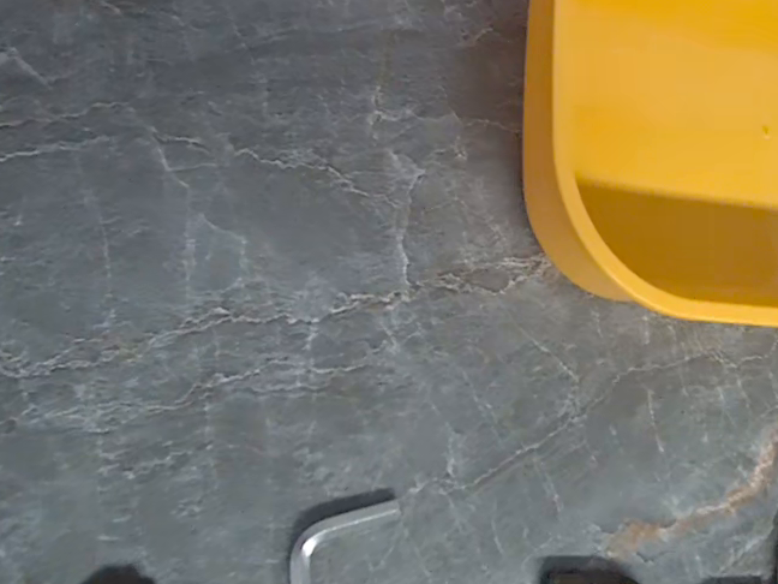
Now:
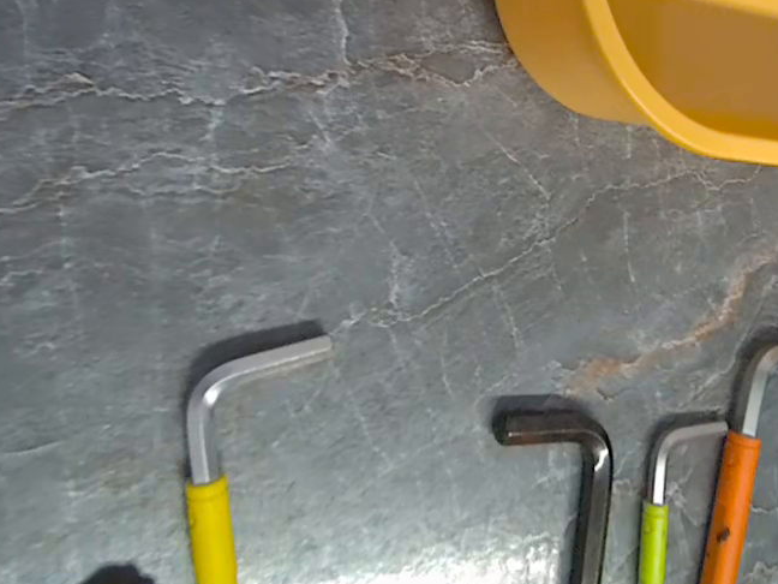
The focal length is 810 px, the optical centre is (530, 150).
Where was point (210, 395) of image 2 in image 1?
[307, 549]
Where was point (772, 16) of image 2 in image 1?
[773, 209]
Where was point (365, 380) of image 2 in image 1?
[429, 539]
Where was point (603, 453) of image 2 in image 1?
out of view
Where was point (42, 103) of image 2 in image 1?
[197, 330]
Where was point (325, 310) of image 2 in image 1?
[396, 480]
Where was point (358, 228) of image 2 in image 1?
[420, 413]
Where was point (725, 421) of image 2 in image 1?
out of view
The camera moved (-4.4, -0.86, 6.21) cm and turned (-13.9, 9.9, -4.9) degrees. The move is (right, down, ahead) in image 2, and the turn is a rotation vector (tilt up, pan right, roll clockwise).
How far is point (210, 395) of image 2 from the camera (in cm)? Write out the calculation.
Match in image 1: (307, 549)
Lens distortion: small, but non-square pixels can throw off triangulation
Estimated depth ≈ 18.9 cm
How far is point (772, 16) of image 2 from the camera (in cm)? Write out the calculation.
Match in image 1: (773, 209)
Lens distortion: small, but non-square pixels can throw off triangulation
Estimated depth ≈ 28.7 cm
